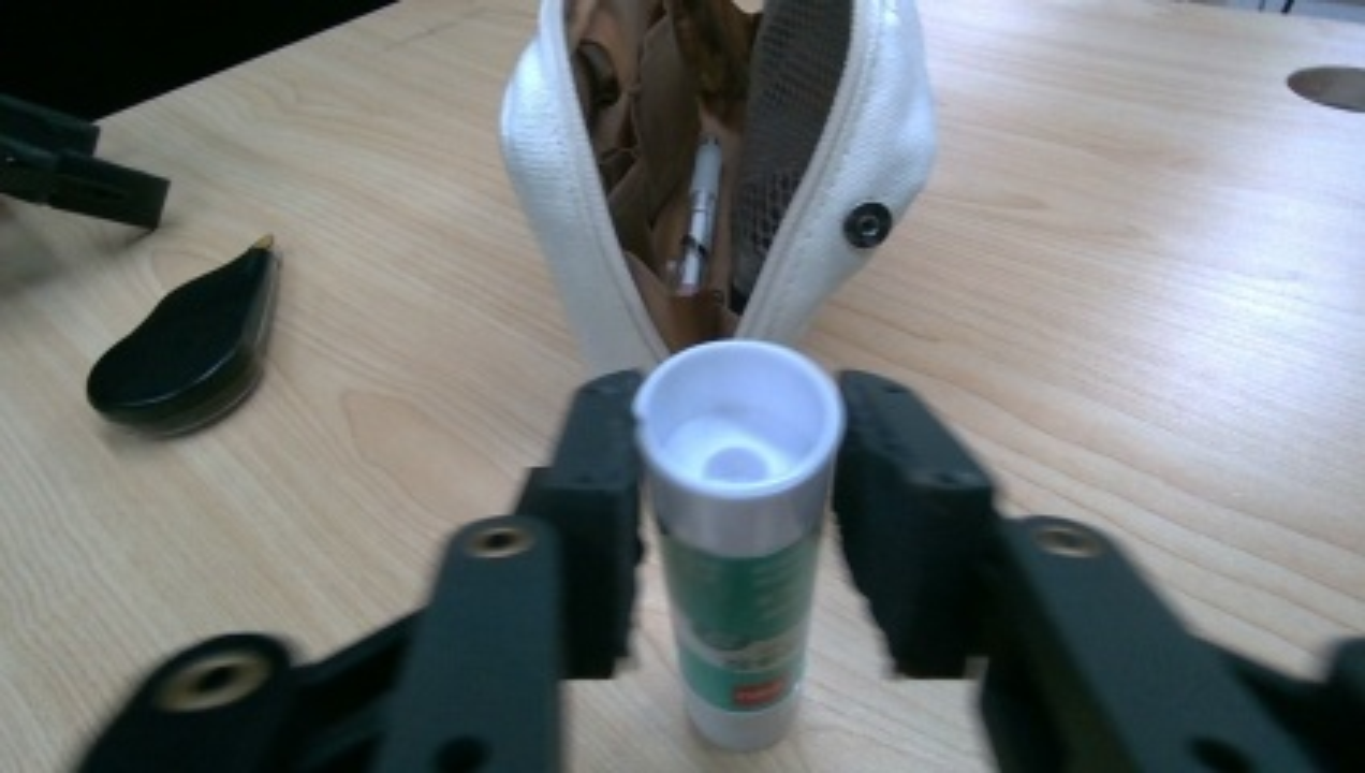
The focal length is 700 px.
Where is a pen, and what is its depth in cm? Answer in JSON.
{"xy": [700, 207], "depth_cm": 27.1}
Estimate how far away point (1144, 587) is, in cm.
6.2
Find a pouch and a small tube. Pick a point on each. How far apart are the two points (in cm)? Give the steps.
Pouch: at (558, 204), depth ≈ 14.7 cm
Small tube: at (742, 545), depth ≈ 8.3 cm
Gap across the image ≈ 6.6 cm
Depth gap = 14.7 - 8.3 = 6.4 cm
Total distance = sqrt(gap across the image^2 + depth gap^2) = sqrt(6.6^2 + 6.4^2) = 9.2 cm
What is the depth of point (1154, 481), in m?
0.184
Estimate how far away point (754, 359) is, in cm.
9.5
